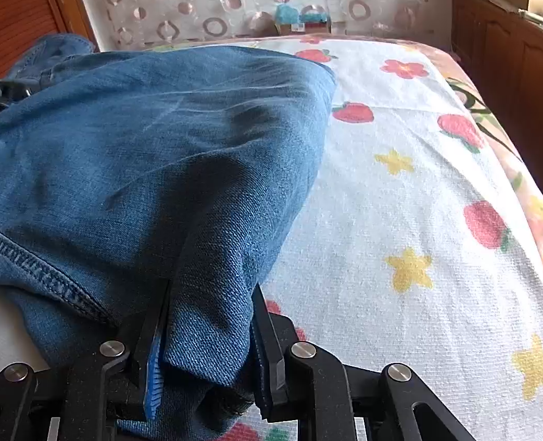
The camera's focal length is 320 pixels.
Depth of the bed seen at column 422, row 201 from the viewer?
6.8 in
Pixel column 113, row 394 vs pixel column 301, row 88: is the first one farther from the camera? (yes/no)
no
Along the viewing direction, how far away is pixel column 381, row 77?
11.4 in
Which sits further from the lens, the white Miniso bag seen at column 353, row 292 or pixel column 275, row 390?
no white Miniso bag in this image
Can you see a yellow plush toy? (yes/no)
no
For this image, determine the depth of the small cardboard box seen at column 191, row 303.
not in frame
